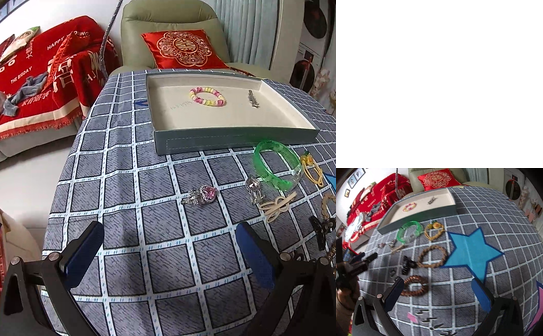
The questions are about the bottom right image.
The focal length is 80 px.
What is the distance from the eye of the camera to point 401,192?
779mm

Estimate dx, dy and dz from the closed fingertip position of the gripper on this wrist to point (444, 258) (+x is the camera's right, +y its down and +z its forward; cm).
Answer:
(1.3, -3.2, 1.7)

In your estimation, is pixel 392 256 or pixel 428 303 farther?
pixel 392 256

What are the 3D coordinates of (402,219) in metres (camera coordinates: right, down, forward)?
(-0.105, -0.110, 0.206)

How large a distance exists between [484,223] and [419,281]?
205mm

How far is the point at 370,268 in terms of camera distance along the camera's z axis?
0.197 m

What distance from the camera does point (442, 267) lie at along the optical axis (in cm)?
14.6

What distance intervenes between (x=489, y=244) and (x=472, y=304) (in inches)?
4.87

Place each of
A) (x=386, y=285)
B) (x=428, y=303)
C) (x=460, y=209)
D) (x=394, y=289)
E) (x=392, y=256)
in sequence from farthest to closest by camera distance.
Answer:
(x=460, y=209), (x=392, y=256), (x=386, y=285), (x=428, y=303), (x=394, y=289)

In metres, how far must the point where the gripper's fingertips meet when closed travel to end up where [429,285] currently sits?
0.023

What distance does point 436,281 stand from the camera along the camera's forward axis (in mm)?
137

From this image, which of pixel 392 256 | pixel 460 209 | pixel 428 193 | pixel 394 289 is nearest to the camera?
pixel 394 289

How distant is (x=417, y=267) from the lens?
0.157 metres

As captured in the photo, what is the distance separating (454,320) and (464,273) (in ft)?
0.278

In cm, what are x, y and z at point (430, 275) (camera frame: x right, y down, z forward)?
(-1.2, 3.6, 14.4)

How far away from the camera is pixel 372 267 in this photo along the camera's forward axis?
7.75 inches

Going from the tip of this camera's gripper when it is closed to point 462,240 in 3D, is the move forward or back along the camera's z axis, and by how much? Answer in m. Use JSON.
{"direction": "forward", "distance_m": 0.032}

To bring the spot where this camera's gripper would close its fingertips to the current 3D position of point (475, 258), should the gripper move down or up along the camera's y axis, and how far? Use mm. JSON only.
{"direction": "up", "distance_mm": 32}

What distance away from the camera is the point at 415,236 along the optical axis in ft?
0.631

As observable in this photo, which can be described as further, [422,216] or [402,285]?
[422,216]

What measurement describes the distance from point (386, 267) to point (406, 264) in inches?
3.07

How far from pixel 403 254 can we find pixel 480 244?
17.8 cm

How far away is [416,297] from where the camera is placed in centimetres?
13.1

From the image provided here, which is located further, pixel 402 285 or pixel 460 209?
pixel 460 209

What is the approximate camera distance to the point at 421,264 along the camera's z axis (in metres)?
0.154

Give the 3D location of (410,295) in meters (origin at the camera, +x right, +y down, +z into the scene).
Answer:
(-0.050, 0.072, 0.128)

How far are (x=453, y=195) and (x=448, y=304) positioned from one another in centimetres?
38.9
